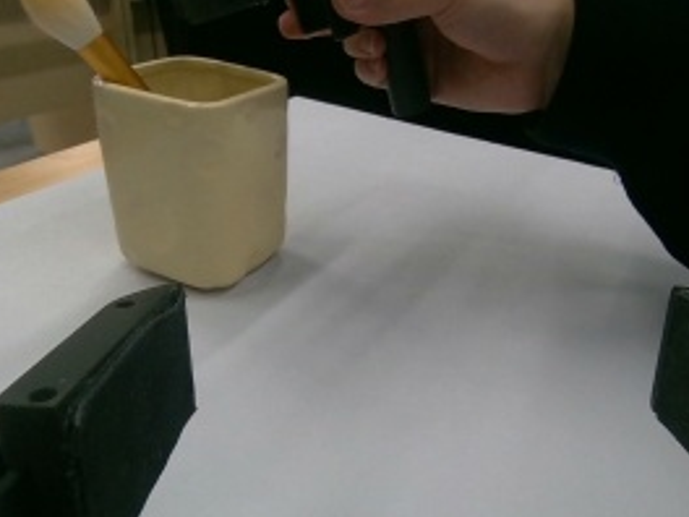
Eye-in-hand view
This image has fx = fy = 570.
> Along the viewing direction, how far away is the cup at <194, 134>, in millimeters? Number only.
275
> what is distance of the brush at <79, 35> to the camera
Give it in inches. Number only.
10.8
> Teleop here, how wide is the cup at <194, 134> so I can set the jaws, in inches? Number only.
3.9
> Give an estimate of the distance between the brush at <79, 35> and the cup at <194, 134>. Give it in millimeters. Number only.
75
